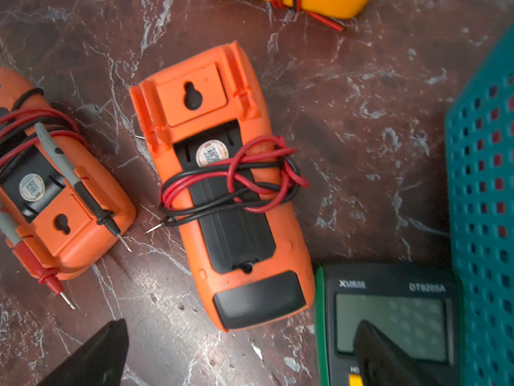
Query: Is less or more of the basket at (512, 124) found on the photo's left half than on its right half?
Result: less
Query: Pushing the basket at (512, 124) rightward: does that bring it nearer the image centre?
Result: no
